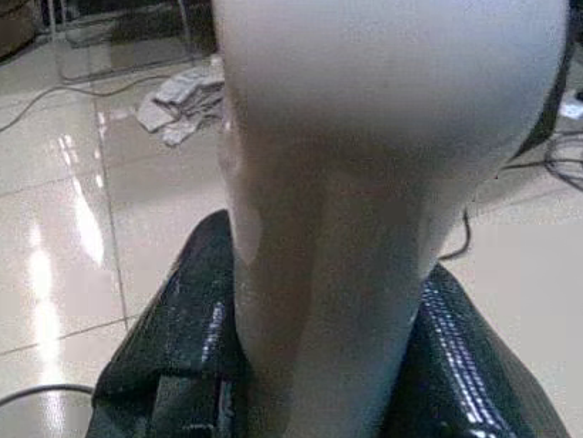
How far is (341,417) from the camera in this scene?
0.225ft

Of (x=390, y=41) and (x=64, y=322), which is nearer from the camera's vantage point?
(x=390, y=41)

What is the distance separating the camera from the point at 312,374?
6.3 centimetres

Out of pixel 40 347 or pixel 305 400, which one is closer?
pixel 305 400

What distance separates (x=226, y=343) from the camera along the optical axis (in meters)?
0.06

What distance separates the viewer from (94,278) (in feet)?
3.45

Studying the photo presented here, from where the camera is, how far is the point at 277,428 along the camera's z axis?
69 mm

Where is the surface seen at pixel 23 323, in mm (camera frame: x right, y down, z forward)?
(-467, 183, 982)

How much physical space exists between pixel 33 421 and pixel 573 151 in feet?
3.66

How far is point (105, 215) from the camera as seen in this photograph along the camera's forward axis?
1.19 meters

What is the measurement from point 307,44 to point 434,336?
35mm

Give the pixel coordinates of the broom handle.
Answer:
[361, 144]

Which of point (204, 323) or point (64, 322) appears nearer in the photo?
point (204, 323)

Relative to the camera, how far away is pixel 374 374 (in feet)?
0.21

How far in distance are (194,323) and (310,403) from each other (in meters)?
0.02

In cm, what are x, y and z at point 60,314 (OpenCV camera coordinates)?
(-40.4, 16.8, 99.0)

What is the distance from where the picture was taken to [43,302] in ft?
3.34
